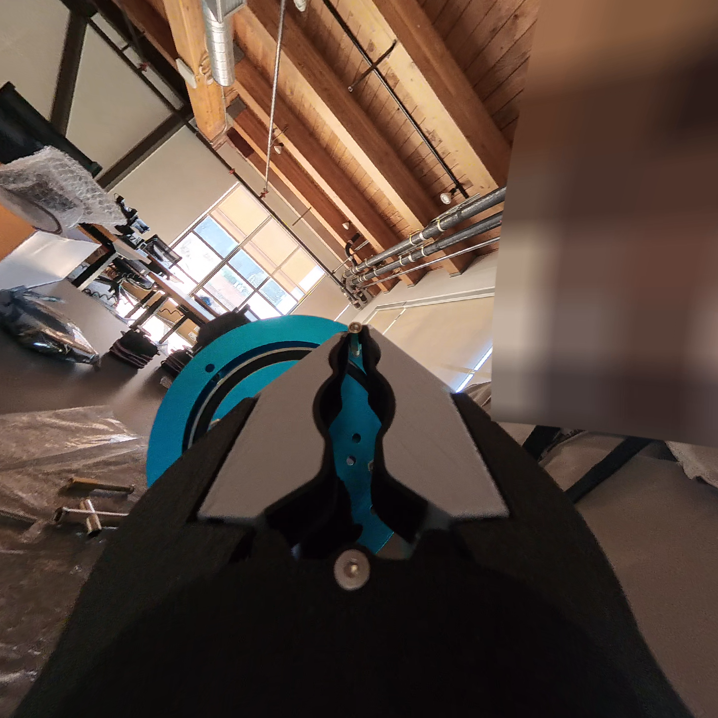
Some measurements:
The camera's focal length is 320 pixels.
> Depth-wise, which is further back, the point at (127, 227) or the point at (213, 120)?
Of the pair the point at (127, 227) and the point at (213, 120), the one farther out is the point at (213, 120).
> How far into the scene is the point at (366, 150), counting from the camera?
In camera coordinates, the point at (366, 150) has a depth of 358 cm.
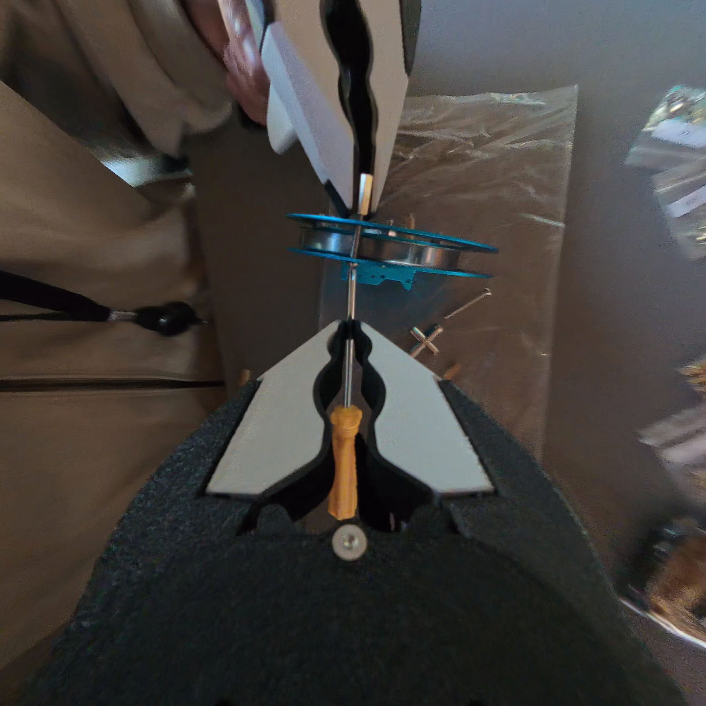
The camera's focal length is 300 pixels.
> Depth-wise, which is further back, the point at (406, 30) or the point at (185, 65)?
Of the pair the point at (406, 30) and the point at (185, 65), the one farther out is the point at (185, 65).
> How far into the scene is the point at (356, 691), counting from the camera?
In camera coordinates, the point at (356, 691) has a depth of 4 cm.
